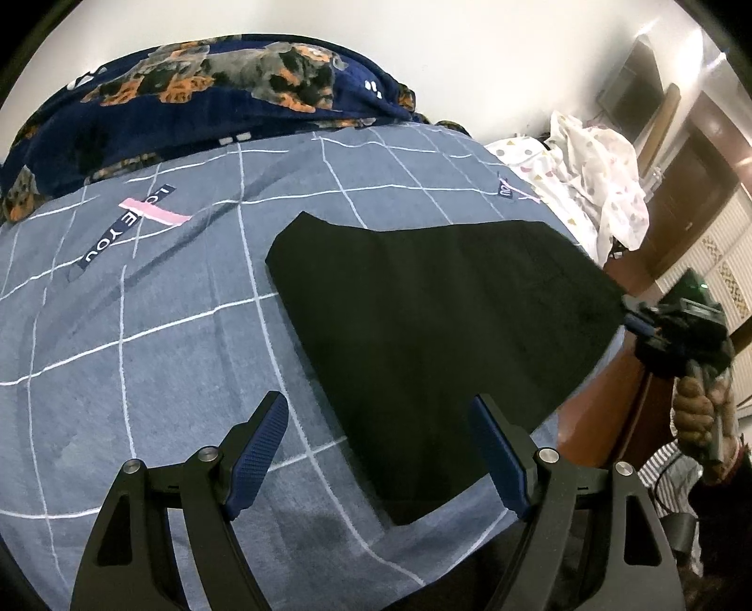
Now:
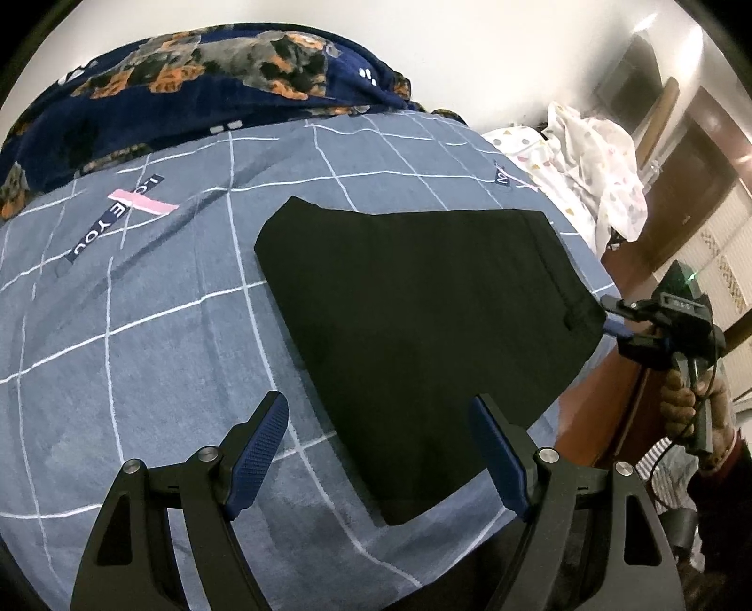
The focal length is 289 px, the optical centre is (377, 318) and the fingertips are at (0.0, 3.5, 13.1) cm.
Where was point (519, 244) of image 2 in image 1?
[522, 254]
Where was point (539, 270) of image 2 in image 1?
[544, 279]
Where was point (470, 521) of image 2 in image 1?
[473, 524]
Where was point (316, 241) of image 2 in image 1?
[327, 256]
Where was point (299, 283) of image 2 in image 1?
[310, 295]
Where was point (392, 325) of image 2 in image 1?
[401, 337]
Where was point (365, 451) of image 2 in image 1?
[373, 456]
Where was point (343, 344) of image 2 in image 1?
[354, 354]
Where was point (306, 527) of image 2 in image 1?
[314, 528]
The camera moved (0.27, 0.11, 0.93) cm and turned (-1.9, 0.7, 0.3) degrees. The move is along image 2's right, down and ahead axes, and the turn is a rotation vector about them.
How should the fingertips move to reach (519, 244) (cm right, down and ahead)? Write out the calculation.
Same point in image 1: (522, 254)
Lens distortion: too large to triangulate
Depth ≈ 25.3 cm
Right of the camera ≈ 13.9 cm
Down from the camera ≈ -7.3 cm
Offset = (right, down, depth) - fingertips = (13.9, -7.3, 25.3) - (0.0, 3.5, 13.1) = (13.9, -10.8, 12.2) cm
Is that point where the fingertips would close? no
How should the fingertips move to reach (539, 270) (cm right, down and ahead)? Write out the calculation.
Same point in image 1: (544, 279)
Lens distortion: too large to triangulate
Depth ≈ 24.7 cm
Right of the camera ≈ 15.8 cm
Down from the camera ≈ -4.6 cm
Offset = (right, down, depth) - fingertips = (15.8, -4.6, 24.7) - (0.0, 3.5, 13.1) = (15.8, -8.1, 11.6) cm
Is that point where the fingertips would close? no
